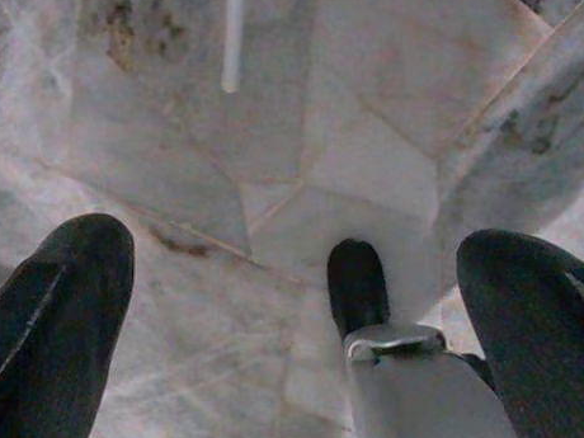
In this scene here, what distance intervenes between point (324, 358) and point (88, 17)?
1.741ft

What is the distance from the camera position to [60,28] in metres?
0.653

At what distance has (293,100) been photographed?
649 mm

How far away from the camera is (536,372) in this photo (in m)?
0.078

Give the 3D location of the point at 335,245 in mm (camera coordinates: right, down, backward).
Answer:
(55, 34, -657)

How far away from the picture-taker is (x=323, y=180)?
65.4cm

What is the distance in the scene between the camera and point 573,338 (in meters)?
0.071

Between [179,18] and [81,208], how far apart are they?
0.274 m

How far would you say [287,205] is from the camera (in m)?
0.657

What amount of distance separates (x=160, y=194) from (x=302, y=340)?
0.854 ft

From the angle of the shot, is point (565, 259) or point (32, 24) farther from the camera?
point (32, 24)

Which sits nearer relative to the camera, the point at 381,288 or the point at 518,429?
the point at 518,429

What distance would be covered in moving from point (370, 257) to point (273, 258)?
0.120 metres

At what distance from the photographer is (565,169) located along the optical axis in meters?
0.644

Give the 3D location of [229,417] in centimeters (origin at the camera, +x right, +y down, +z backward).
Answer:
(-8.2, 25.7, -66.8)

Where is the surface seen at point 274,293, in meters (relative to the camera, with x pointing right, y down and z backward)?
(-0.022, 0.096, -0.661)

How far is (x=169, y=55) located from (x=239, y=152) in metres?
0.152

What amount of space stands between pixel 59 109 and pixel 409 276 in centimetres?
49.7

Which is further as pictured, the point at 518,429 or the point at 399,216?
the point at 399,216

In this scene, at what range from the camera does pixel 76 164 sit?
66.1cm

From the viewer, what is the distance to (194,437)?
67.1cm
